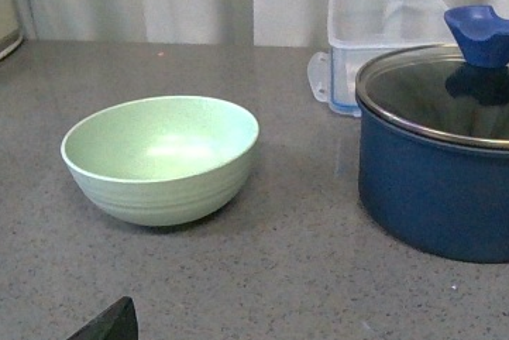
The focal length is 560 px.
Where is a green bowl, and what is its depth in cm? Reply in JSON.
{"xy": [161, 160], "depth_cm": 44.8}
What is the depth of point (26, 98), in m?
0.605
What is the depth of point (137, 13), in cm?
76.8
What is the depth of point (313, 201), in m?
0.425
